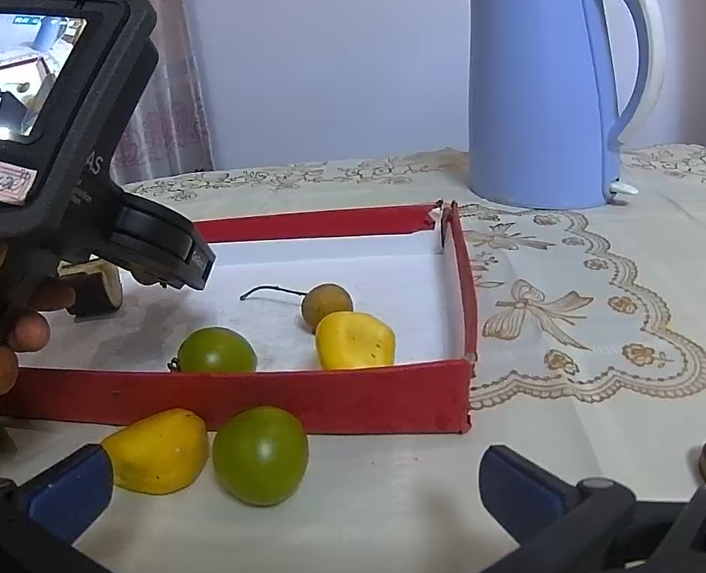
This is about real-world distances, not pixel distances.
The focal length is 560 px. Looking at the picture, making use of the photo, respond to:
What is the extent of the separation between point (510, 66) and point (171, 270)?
367 mm

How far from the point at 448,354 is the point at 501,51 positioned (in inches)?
12.33

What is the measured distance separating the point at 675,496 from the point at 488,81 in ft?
1.306

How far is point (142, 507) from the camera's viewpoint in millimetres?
186

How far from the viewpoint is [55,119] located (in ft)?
0.461

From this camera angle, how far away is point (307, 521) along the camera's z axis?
17.9cm

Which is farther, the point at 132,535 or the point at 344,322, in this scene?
the point at 344,322

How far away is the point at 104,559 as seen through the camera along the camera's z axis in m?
0.161

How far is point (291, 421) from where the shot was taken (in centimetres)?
19.1

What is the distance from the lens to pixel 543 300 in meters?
0.313

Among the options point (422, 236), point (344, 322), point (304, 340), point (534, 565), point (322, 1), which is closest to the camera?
point (534, 565)

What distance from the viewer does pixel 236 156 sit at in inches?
56.21

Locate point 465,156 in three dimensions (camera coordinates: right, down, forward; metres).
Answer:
(0.139, -0.159, 0.663)

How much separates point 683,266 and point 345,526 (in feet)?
0.994

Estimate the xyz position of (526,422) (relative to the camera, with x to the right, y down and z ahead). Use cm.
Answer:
(7.2, 5.4, 21.6)

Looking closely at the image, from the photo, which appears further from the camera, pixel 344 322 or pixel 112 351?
pixel 112 351

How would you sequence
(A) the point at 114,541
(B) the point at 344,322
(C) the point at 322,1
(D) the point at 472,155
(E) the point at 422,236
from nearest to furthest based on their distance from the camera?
(A) the point at 114,541 → (B) the point at 344,322 → (E) the point at 422,236 → (D) the point at 472,155 → (C) the point at 322,1

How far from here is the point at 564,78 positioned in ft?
1.418

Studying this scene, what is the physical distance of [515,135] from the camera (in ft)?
1.530

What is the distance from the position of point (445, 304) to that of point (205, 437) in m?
0.160

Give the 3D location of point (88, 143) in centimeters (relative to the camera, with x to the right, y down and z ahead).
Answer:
(-7.5, -4.2, 14.5)

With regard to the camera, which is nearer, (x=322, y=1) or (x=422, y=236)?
(x=422, y=236)

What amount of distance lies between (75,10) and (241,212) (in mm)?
382
